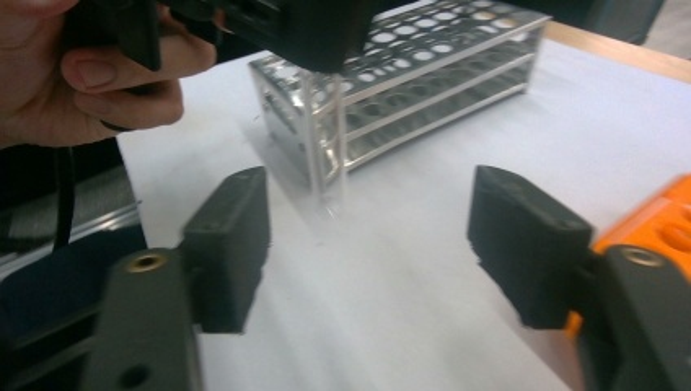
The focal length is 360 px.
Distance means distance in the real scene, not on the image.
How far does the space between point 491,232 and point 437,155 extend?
21.9 centimetres

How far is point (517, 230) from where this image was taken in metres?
0.08

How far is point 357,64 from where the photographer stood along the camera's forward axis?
0.27 metres

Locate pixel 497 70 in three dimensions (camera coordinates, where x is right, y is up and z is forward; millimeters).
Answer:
(136, 111, 314)

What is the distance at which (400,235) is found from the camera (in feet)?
0.81

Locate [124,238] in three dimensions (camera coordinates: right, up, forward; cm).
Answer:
(-20.5, -4.0, 32.8)

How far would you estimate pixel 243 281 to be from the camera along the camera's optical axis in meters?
0.08

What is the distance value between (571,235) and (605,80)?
0.39m

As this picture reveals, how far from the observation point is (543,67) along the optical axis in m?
0.39

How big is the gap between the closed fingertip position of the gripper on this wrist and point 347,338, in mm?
113

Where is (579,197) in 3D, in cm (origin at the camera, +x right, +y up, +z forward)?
(17.0, -0.2, 25.5)

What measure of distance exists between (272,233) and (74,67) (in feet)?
0.49

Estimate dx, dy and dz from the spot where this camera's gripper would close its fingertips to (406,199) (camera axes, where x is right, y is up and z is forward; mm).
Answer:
(38, 3, 156)

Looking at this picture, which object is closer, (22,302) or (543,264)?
(543,264)

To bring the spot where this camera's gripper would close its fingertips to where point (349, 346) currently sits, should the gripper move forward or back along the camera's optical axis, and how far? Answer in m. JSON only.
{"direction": "forward", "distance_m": 0.083}

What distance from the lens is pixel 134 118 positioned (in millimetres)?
178

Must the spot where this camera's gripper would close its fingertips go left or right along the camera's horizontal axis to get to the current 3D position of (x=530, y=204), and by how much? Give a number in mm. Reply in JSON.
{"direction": "right", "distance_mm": 32}

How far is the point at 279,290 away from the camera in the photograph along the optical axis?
223 millimetres

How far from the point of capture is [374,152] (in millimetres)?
289

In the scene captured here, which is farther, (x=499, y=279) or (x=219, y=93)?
(x=219, y=93)

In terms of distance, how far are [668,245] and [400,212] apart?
5.80 inches

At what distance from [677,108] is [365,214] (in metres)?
0.30

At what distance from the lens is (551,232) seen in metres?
0.07

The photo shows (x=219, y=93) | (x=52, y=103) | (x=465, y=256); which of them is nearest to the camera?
(x=52, y=103)

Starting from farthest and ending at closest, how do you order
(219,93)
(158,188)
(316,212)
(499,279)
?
(219,93) > (158,188) > (316,212) > (499,279)

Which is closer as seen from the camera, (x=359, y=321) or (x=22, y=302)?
(x=359, y=321)
